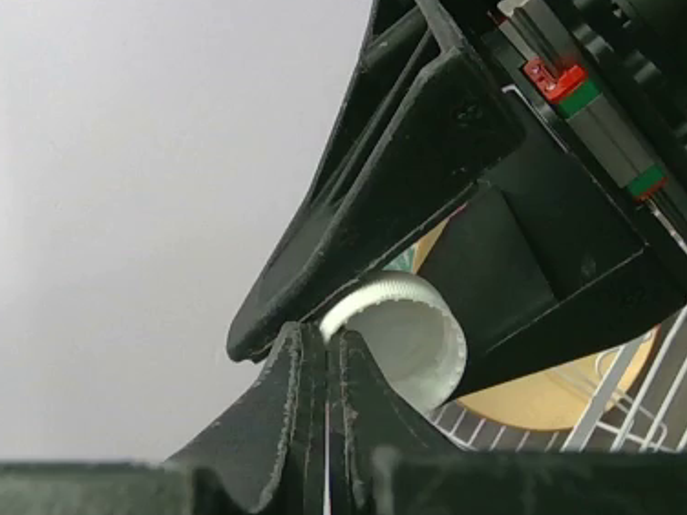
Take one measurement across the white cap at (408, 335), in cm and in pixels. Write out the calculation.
Actual size: about 3.0 cm
Edge pixels: (351, 292), (462, 376)
Size in pixels = sqrt((462 - 351)^2 + (376 - 292)^2) = 139 px
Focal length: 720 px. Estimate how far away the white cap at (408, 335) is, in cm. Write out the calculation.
Depth = focal length * actual size / size in pixels = 720 * 3.0 / 139 = 15.5 cm
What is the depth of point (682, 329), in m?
0.515
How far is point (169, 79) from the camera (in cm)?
66.2
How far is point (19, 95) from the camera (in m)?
0.609
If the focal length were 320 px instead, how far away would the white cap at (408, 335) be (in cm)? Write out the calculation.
Depth = focal length * actual size / size in pixels = 320 * 3.0 / 139 = 6.9 cm
